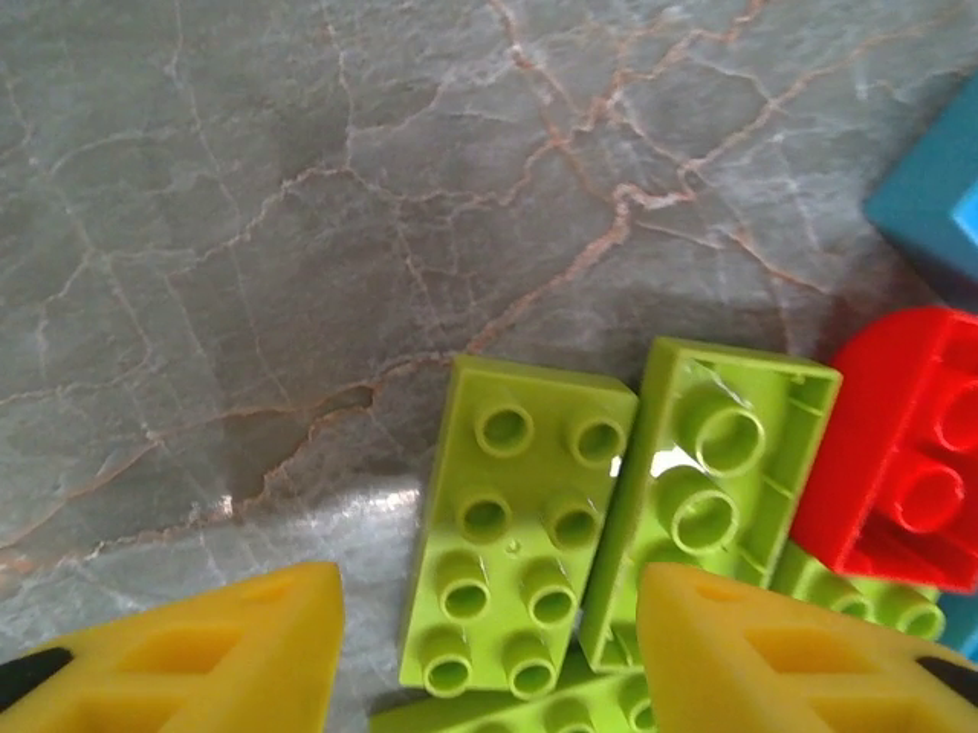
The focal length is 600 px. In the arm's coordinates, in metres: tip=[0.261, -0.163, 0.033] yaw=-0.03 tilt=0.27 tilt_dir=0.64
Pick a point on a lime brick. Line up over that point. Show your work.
Lime brick: at (518, 535)
Where the gripper would land: (477, 553)
Error right in the image ≈ 0.008 m
Error up in the image ≈ 0.001 m
Image right, in the arm's axes = (cos(yaw), sin(yaw)) = (cos(-0.03), sin(-0.03)) = (1.000, -0.030)
Image up, in the arm's axes = (-sin(yaw), cos(yaw)) = (0.030, 1.000)
Move = error right × image right + error up × image up = 0.008 × (1.000, -0.030) + 0.001 × (0.030, 1.000) = (0.008, 0.001) m
Goal = tip + move = (0.261, -0.163) + (0.008, 0.001) = (0.269, -0.162) m
Distance to move = √(0.008² + 0.001²) = 0.008 m
Lined up to begin with (within 0.02 m)? 0.008 < 0.02, so yes
